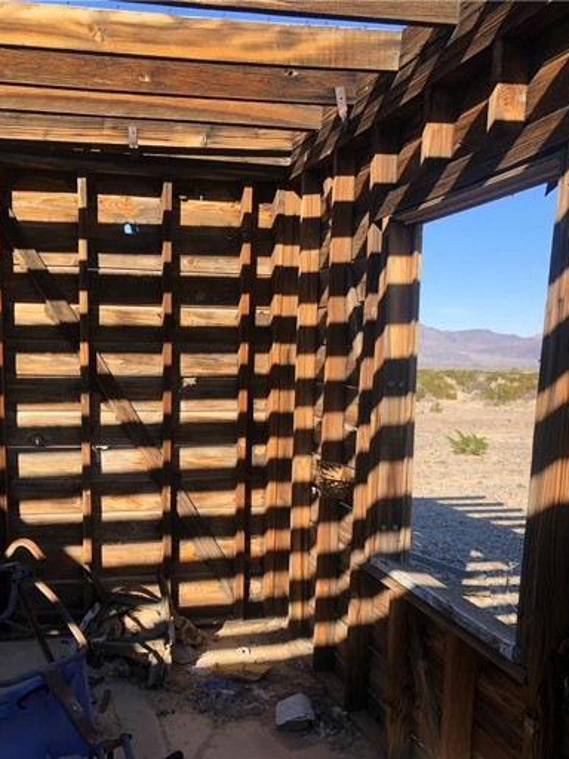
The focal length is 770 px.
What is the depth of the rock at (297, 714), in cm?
298.9
